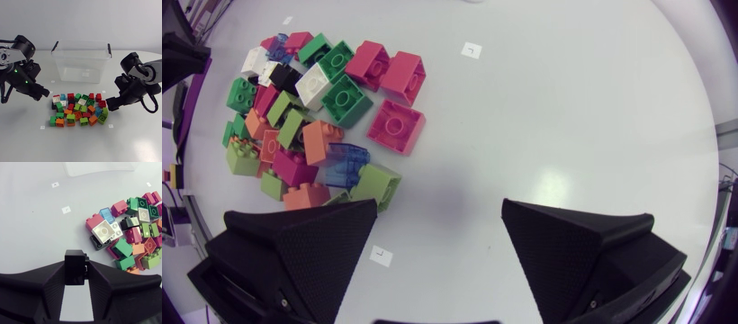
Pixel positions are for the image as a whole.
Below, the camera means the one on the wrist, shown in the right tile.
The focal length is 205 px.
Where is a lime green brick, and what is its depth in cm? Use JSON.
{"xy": [375, 186], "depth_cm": 12.7}
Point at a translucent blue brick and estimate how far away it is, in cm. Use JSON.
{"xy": [347, 158], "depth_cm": 13.1}
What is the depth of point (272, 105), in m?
0.147
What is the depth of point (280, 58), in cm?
16.2
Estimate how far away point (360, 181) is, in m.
0.128
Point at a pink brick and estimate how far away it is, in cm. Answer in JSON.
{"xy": [396, 126], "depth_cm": 14.8}
